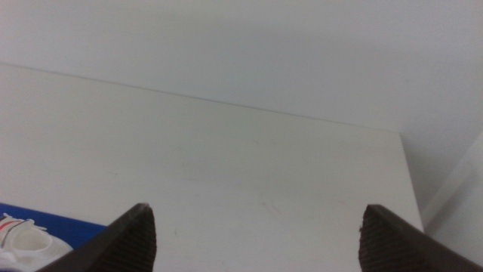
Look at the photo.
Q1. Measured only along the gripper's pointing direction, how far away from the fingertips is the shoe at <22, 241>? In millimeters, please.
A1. 231 millimeters

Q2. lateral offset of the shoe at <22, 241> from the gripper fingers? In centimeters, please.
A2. Left by 26.4 centimeters

